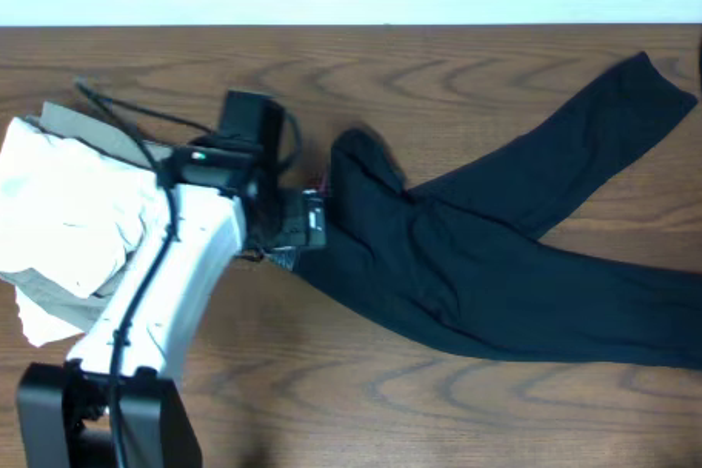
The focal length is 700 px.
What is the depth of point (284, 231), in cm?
75.4
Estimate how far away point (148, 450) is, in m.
0.432
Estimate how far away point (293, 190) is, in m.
0.759
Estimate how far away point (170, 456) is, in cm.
44.5
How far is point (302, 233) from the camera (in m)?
0.753
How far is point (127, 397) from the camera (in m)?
0.425
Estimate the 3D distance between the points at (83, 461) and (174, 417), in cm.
7.2
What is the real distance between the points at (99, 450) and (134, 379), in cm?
7.1
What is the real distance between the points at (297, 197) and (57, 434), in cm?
38.4
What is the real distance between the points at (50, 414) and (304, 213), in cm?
37.6
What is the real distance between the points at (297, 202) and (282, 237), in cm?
4.2
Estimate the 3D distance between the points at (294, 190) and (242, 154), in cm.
17.4
